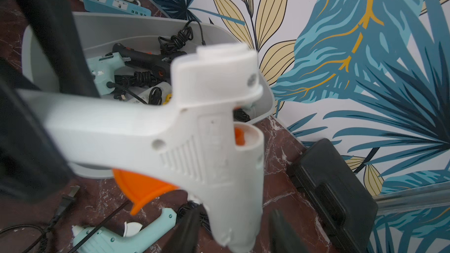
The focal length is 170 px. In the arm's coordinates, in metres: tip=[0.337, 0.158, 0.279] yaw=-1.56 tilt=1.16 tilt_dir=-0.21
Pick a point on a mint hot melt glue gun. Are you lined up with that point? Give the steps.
Mint hot melt glue gun: pixel (109, 250)
Where the gripper would land if lowered vertically: (233, 218)
Gap right in the picture ≈ -0.073 m
Gap up in the picture ≈ -0.011 m
Picture right, in the arm's axes = (cos(yaw), sin(yaw)) = (cos(-1.56), sin(-1.56)) = (0.011, -1.000)
Picture up, in the arm's axes = (-sin(yaw), cos(yaw)) = (1.000, 0.011)
Move = gap right × picture right + gap up × picture up = -0.073 × (0.011, -1.000) + (-0.011) × (1.000, 0.011) = (-0.012, 0.073) m
Target = tip + move = (0.337, 0.158) + (-0.012, 0.073) = (0.325, 0.231) m
Length of the move = √((-0.012)² + 0.073²) = 0.074 m
Lined up (within 0.02 m)? 0.074 ≥ 0.02, so no
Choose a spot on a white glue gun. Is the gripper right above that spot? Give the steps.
White glue gun: pixel (171, 142)
Where the gripper would land if lowered vertically: (233, 218)
Gap right in the picture ≈ -0.046 m
Gap up in the picture ≈ 0.013 m
Picture right, in the arm's axes = (cos(yaw), sin(yaw)) = (cos(-1.56), sin(-1.56)) = (0.011, -1.000)
Picture up, in the arm's axes = (-sin(yaw), cos(yaw)) = (1.000, 0.011)
Move = gap right × picture right + gap up × picture up = -0.046 × (0.011, -1.000) + 0.013 × (1.000, 0.011) = (0.012, 0.046) m
Target = tip + move = (0.337, 0.158) + (0.012, 0.046) = (0.349, 0.204) m
Length of the move = √(0.012² + 0.046²) = 0.048 m
Lined up (within 0.02 m)? 0.048 ≥ 0.02, so no
